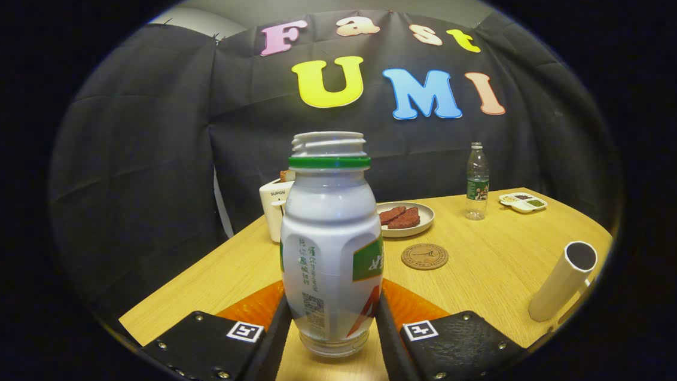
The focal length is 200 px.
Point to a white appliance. [274, 209]
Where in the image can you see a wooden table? [485, 277]
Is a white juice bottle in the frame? Yes
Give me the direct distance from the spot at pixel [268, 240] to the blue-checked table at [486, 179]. Not in this picture
